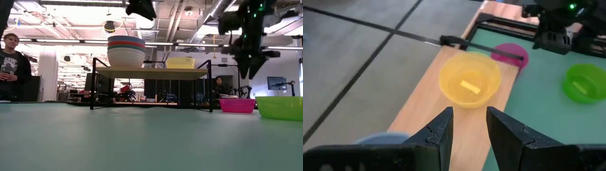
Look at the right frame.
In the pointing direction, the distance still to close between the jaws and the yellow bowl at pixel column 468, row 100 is 19 cm.
